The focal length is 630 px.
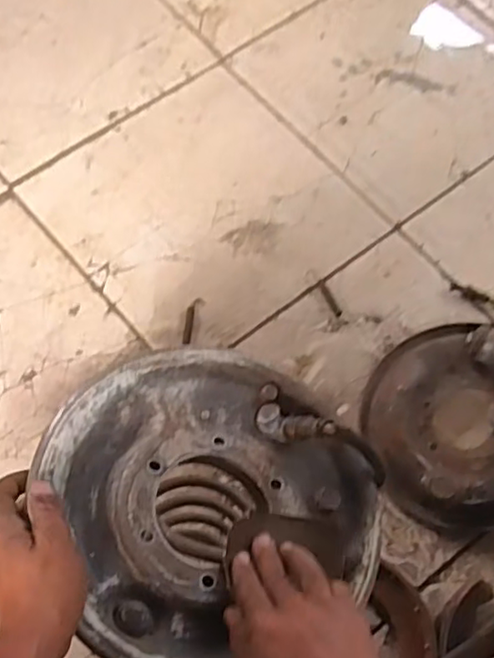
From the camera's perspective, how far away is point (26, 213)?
3.277 feet

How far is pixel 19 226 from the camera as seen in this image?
3.238 feet

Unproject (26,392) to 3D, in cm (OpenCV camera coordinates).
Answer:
(-29.8, 9.0, 84.9)

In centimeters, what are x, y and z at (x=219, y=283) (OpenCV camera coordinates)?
(-4.2, -5.0, 94.6)

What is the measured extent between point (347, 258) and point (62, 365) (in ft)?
1.434

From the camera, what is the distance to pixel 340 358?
90.7cm

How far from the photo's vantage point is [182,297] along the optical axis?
0.933 meters

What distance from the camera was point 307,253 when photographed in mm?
985

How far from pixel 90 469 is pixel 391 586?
1.404 feet

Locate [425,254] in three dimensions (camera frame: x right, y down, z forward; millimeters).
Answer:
(257, -90, 1002)

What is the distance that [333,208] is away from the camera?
1.036m

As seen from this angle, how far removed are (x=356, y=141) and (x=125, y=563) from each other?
0.835 metres

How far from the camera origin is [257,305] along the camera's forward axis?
0.938m

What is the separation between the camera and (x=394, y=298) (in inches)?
37.98

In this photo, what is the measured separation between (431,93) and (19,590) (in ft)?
3.404

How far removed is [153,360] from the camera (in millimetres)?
520

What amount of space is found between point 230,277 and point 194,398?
0.448 meters
